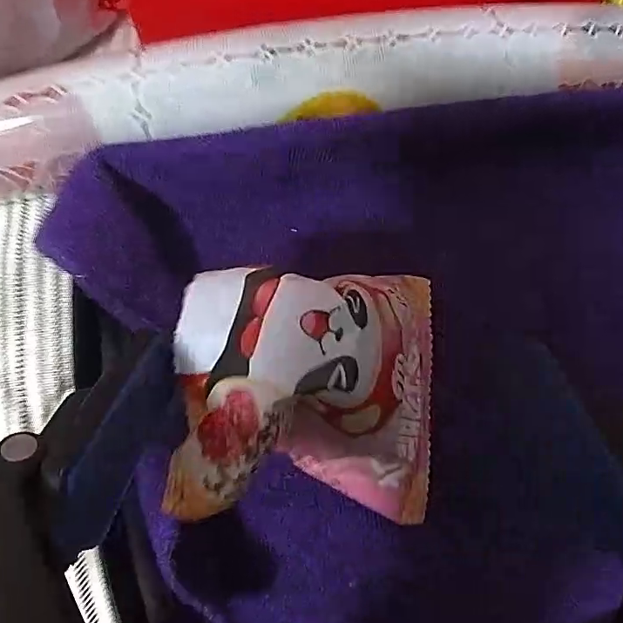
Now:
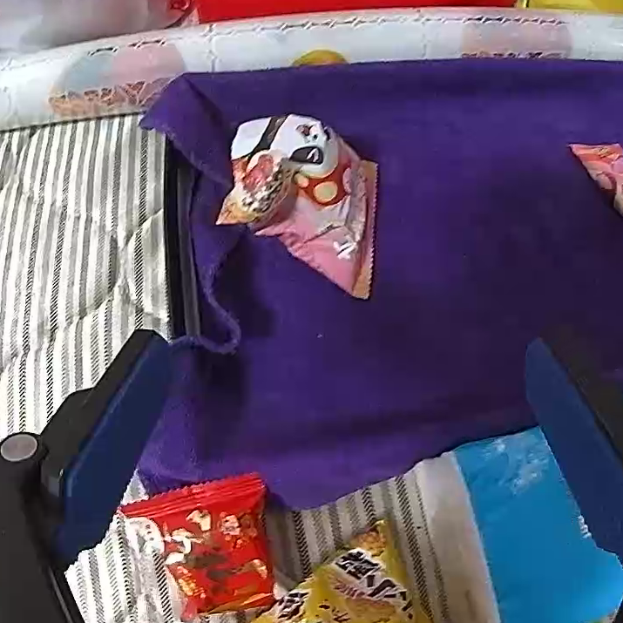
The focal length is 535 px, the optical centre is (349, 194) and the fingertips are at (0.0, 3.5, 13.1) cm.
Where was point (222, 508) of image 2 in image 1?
out of view
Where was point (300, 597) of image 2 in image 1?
out of view
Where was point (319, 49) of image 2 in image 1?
[331, 91]
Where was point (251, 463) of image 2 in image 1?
out of view
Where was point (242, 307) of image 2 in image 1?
[228, 558]
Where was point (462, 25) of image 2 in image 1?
[561, 39]
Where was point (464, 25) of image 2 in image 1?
[565, 39]
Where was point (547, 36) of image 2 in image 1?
out of view
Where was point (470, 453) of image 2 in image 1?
out of view
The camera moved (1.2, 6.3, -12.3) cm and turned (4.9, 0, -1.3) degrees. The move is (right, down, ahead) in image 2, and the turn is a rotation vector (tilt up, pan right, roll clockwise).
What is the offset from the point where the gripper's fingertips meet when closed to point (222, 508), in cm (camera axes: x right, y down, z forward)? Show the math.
Same point in image 1: out of view, so can't triangulate
Depth by eye ≈ 16.6 cm
Right of the camera ≈ -4.6 cm
Down from the camera ≈ 11.4 cm
Offset = (right, down, depth) - fingertips = (-4.6, 11.4, 16.6) - (0.0, 3.5, 13.1) = (-4.6, 7.9, 3.5) cm
If I closed now, would that point be between the fingertips? no
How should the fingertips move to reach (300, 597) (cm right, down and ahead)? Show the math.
Same point in image 1: out of view, so can't triangulate
Depth by eye ≈ 15.7 cm
Right of the camera ≈ -1.8 cm
Down from the camera ≈ 15.0 cm
Offset = (right, down, depth) - fingertips = (-1.8, 15.0, 15.7) - (0.0, 3.5, 13.1) = (-1.8, 11.5, 2.6) cm
If I closed now, would that point be between the fingertips? no
